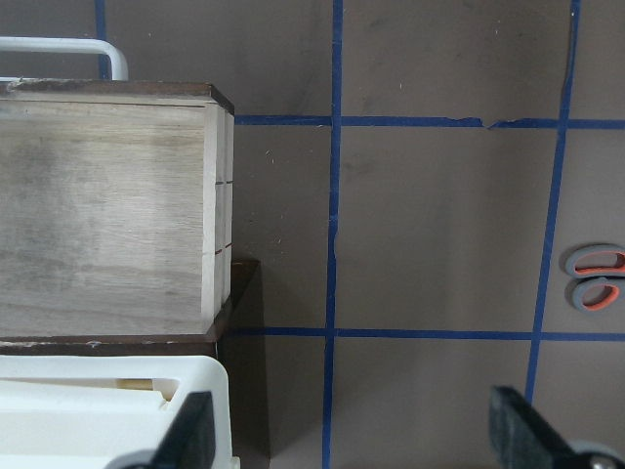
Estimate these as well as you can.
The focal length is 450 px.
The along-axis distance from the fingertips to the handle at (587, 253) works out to 34.3 centimeters.
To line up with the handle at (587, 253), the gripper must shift right.
